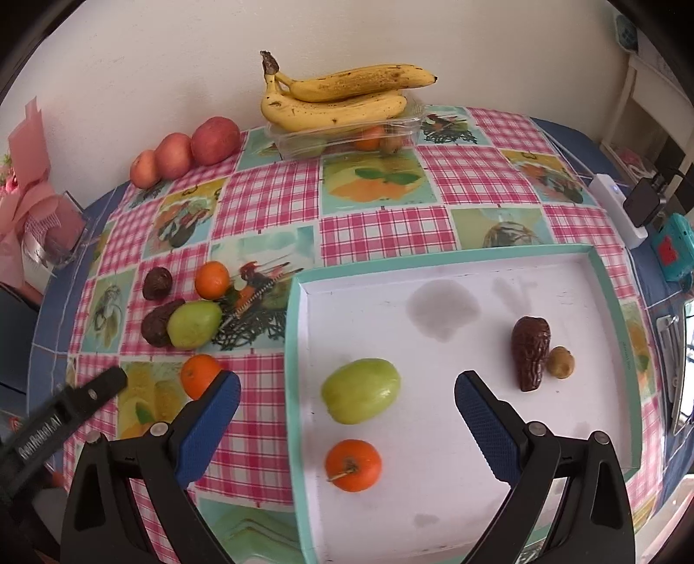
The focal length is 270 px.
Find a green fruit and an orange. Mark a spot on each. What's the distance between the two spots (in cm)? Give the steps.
Green fruit: at (365, 386), depth ~ 14.2 cm
Orange: at (201, 368), depth ~ 16.7 cm
Offset in the image plane ~ 11.5 cm
Depth offset = 16.7 - 14.2 = 2.5 cm
Distance = sqrt(offset in the image plane**2 + depth offset**2) = sqrt(11.5**2 + 2.5**2) = 11.8 cm
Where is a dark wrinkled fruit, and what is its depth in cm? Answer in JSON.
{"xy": [531, 332], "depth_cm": 14.8}
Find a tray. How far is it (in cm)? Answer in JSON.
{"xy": [437, 494], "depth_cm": 13.6}
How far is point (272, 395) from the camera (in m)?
0.182
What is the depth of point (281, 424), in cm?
17.2
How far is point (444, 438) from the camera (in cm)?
15.2
